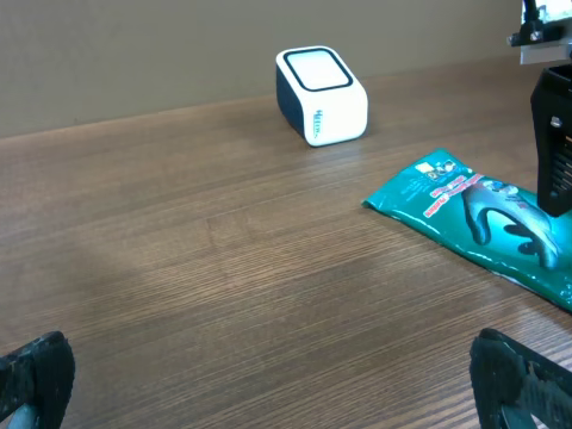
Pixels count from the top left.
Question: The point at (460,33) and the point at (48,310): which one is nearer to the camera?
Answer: The point at (48,310), by the look of it.

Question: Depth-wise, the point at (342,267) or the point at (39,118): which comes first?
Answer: Pretty sure it's the point at (342,267).

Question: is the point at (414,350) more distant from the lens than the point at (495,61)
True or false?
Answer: False

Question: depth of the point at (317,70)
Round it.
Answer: It's about 49 centimeters away.

